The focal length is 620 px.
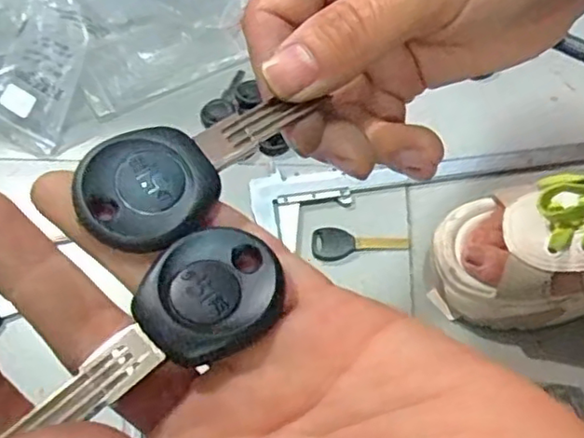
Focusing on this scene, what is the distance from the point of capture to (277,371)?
13.1 centimetres

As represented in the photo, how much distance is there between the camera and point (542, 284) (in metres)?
0.397

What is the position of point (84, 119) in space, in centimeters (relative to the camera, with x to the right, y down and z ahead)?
(-18.3, -8.7, 55.6)

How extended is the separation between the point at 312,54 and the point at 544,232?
0.978ft

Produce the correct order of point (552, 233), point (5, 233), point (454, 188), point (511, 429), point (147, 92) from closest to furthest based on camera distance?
point (511, 429) < point (5, 233) < point (552, 233) < point (454, 188) < point (147, 92)

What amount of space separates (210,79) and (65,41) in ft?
0.424

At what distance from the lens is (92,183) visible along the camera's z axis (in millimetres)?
143

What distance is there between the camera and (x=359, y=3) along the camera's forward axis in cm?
16.0

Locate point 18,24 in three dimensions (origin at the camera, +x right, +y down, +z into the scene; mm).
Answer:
(-255, -181, 592)

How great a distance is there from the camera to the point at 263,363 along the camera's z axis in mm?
133

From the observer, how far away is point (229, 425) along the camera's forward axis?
0.127 meters

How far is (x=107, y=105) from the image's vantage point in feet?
1.853

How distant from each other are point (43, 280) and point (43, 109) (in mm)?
445

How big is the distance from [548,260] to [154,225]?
32.0 cm

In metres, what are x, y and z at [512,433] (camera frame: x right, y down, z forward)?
(0.039, 0.037, 0.107)

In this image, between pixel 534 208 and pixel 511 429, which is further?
pixel 534 208

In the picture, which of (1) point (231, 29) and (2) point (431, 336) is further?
(1) point (231, 29)

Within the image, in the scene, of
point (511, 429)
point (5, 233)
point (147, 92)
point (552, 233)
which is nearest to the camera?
point (511, 429)

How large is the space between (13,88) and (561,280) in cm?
45.8

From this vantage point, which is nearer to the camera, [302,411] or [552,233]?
[302,411]

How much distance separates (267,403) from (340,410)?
1.5 centimetres

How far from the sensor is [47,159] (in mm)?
545

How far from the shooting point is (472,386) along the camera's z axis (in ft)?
0.378
